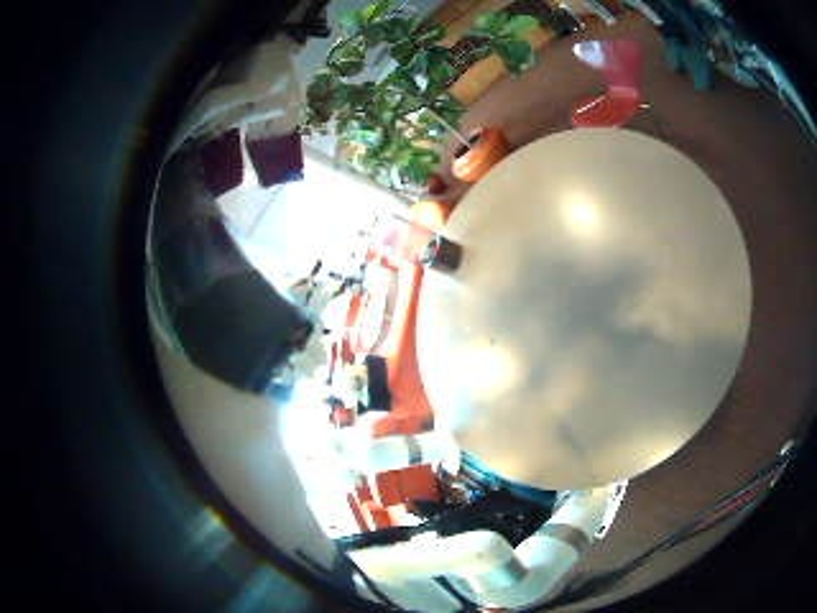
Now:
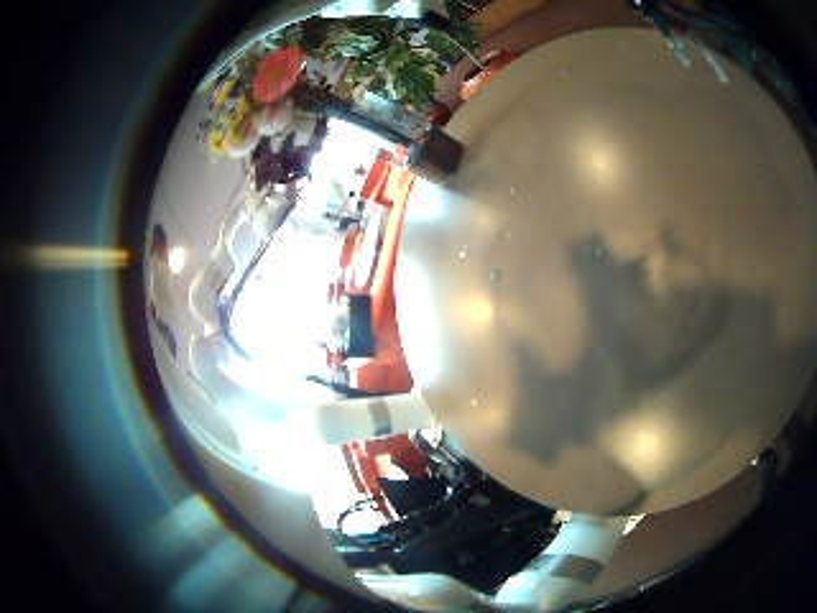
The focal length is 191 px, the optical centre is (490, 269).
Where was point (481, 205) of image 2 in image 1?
[483, 292]
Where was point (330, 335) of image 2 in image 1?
[348, 392]
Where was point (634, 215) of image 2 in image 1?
[561, 307]
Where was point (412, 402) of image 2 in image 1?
[438, 436]
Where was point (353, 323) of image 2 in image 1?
[370, 381]
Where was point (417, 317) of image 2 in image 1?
[439, 373]
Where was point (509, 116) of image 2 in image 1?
[492, 229]
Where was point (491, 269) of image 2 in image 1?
[489, 339]
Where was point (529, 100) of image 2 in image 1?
[505, 217]
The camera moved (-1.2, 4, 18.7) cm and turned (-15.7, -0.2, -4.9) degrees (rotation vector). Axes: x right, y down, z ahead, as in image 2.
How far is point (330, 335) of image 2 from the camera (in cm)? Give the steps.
Same point in image 1: (348, 392)
Lens distortion: too large to triangulate
Depth ≈ 92.6 cm
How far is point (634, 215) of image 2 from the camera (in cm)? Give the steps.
Same point in image 1: (561, 307)
Lens distortion: too large to triangulate
Depth ≈ 15.4 cm
